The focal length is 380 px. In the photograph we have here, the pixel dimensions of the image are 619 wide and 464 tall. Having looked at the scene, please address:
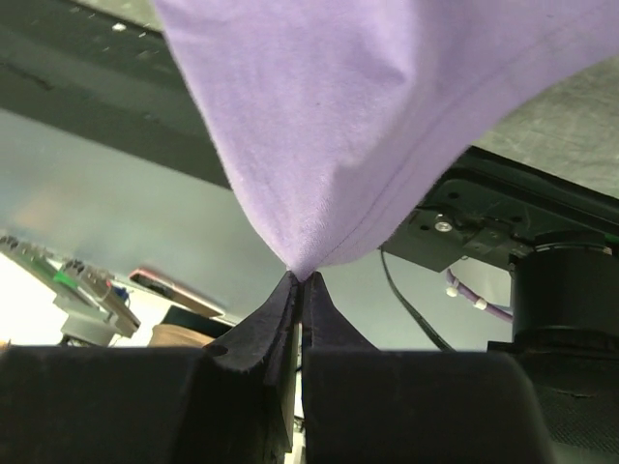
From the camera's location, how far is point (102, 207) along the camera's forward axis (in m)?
0.411

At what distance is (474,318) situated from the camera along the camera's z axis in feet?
1.216

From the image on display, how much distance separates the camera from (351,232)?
16.1cm

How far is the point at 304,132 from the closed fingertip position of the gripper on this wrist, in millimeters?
65

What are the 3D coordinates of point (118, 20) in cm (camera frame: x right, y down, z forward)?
(-10.6, -11.2, 20.1)

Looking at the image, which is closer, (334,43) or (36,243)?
(334,43)

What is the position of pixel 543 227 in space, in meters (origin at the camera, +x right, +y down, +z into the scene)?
(0.135, -0.002, 0.225)

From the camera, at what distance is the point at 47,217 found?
19.60 inches

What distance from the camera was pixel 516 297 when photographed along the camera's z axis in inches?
8.83

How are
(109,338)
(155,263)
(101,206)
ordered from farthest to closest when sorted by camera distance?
1. (109,338)
2. (155,263)
3. (101,206)

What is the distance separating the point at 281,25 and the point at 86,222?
42.0 centimetres

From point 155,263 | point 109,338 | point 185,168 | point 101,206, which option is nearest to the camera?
point 185,168

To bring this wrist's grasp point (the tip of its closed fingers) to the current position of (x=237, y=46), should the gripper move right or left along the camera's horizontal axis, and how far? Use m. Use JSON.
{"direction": "left", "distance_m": 0.030}

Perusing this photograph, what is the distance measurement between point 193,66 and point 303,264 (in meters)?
0.112

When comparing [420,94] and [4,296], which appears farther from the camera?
[4,296]

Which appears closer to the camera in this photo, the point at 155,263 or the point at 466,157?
the point at 466,157

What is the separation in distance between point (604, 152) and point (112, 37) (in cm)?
26.4

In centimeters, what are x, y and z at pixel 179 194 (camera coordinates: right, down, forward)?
(-12.1, -3.1, 33.4)

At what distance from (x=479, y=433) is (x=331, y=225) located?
0.415 ft

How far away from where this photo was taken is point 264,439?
6.4 centimetres

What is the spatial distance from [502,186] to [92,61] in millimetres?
255

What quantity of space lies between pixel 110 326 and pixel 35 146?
2.134ft

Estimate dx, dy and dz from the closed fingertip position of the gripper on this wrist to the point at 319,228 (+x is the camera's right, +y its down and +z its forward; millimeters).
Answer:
(6, -19, 1)

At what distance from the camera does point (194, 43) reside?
0.176 meters

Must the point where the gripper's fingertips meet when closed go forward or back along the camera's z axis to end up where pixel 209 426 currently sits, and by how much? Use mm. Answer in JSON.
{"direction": "back", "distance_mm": 111}

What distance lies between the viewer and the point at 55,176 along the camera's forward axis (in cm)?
38.0

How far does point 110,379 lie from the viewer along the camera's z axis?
32mm
